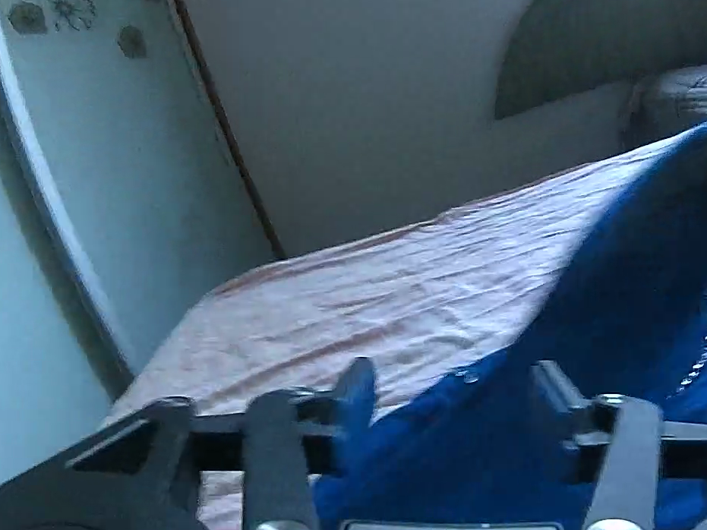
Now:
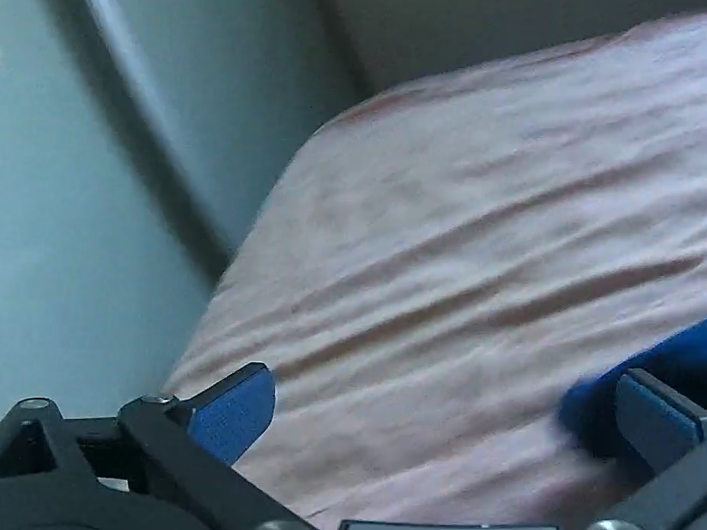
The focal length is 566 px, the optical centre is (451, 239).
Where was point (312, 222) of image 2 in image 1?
[172, 368]
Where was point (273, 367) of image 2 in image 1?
hidden
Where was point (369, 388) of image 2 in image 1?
hidden
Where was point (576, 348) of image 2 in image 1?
hidden
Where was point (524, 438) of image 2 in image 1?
[225, 495]
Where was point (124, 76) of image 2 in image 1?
[58, 239]
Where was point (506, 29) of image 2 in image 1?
[404, 196]
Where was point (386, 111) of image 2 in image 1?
[249, 283]
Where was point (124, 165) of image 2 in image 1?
[58, 313]
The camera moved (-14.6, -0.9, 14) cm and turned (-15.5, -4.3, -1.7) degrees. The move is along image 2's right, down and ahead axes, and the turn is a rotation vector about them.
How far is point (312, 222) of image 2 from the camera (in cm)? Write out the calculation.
Match in image 1: (172, 368)
Lens distortion: too large to triangulate
Depth by eye ≈ 42.7 cm
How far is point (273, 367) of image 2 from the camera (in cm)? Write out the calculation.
Match in image 1: hidden, so can't triangulate
Depth by eye ≈ 28.6 cm
